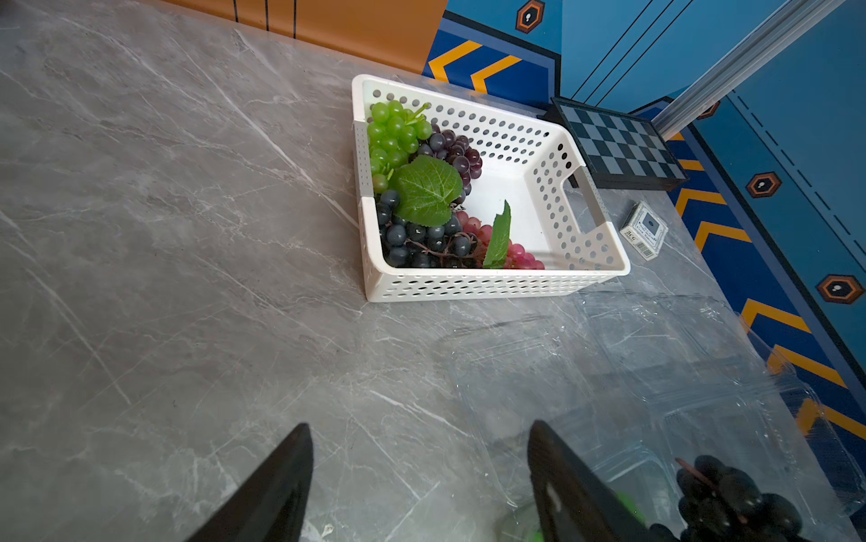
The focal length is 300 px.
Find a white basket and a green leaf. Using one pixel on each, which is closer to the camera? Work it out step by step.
White basket: pixel (527, 149), depth: about 43.4 cm
Green leaf: pixel (428, 185), depth: about 29.6 cm
Depths: 29.6 < 43.4
Closer to the camera: green leaf
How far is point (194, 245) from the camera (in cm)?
25.9
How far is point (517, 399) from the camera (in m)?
0.31
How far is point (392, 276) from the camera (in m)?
0.22
